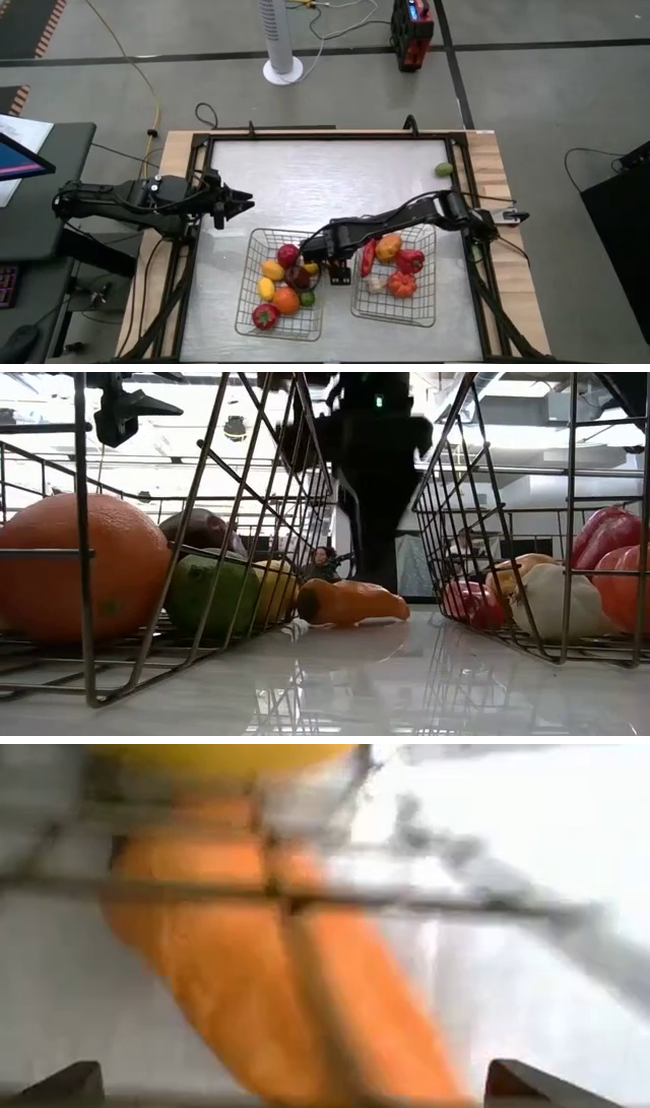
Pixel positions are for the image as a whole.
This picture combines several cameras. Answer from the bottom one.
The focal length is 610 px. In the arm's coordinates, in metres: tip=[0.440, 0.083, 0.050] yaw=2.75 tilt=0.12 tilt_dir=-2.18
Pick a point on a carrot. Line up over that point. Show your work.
Carrot: at (277, 983)
Spot straight below the gripper: (285, 1050)
Gap right in the picture ≈ -0.003 m
Gap up in the picture ≈ 0.014 m
Picture right, in the arm's axes = (cos(yaw), sin(yaw)) = (cos(2.75), sin(2.75)) = (-0.924, 0.382)
Picture up, in the arm's axes = (-sin(yaw), cos(yaw)) = (-0.382, -0.924)
Move = gap right × picture right + gap up × picture up = -0.003 × (-0.924, 0.382) + 0.014 × (-0.382, -0.924) = (-0.003, -0.014) m
New position = tip + move = (0.440, 0.083) + (-0.003, -0.014) = (0.437, 0.069) m
Distance to move = √((-0.003)² + (-0.014)²) = 0.014 m
Lined up to begin with (within 0.02 m)? 0.014 < 0.02, so yes
